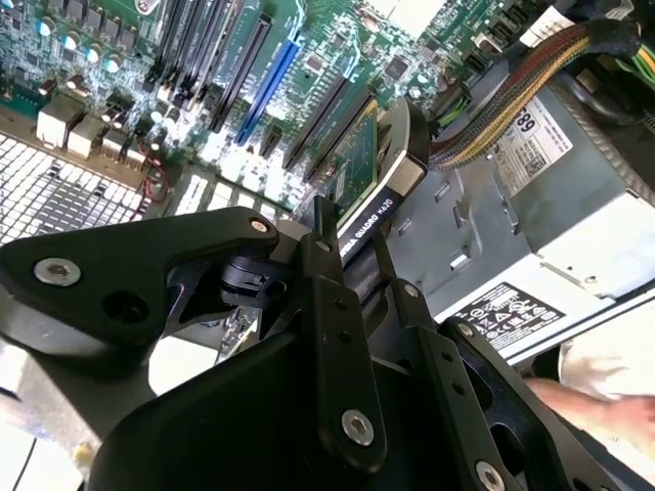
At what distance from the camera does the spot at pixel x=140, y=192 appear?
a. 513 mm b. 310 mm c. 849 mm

b

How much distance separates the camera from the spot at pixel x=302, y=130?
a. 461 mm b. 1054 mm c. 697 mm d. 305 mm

d

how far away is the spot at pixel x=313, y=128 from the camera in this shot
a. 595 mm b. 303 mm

b

